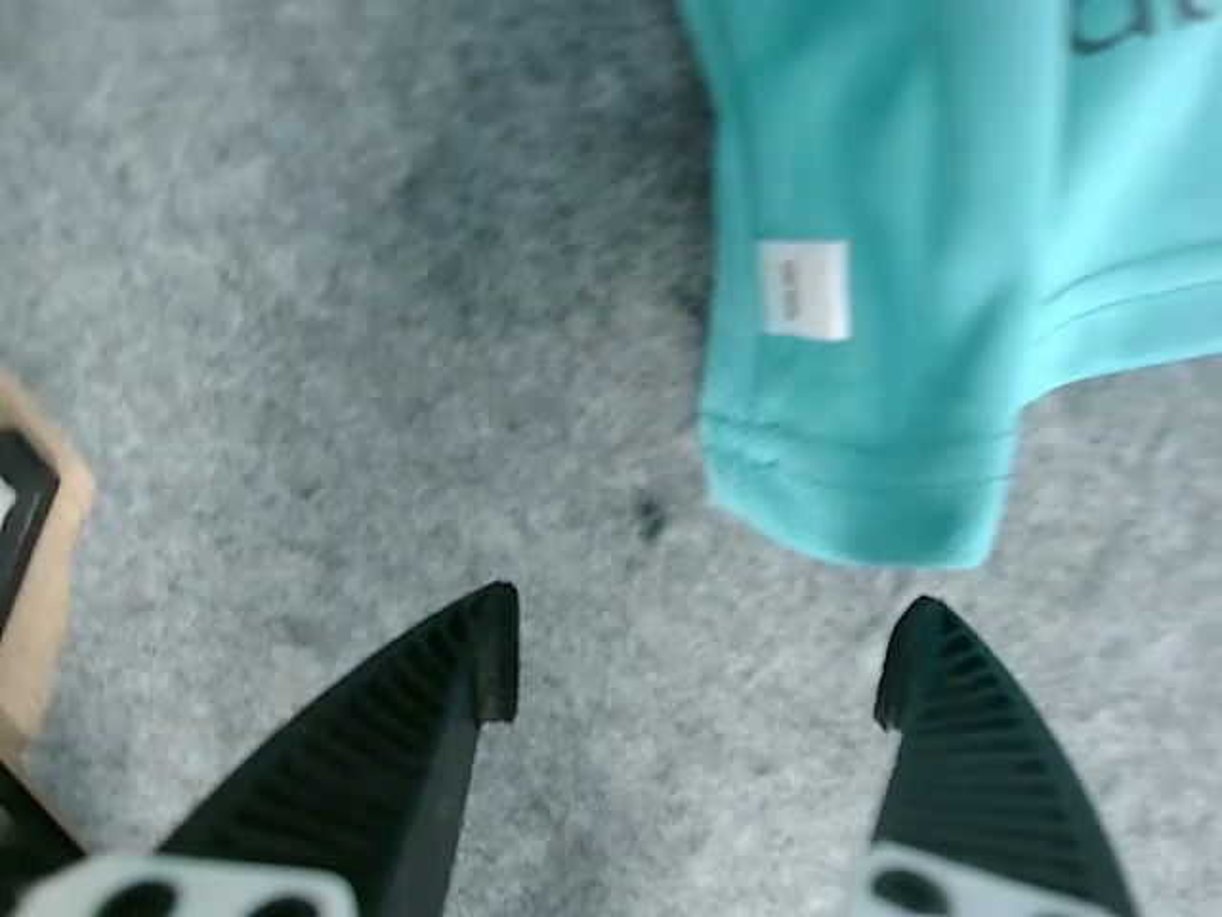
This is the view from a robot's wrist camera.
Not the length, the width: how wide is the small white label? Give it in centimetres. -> 1.6cm, roughly.
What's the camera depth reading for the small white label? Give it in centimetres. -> Somewhere near 15.5cm.
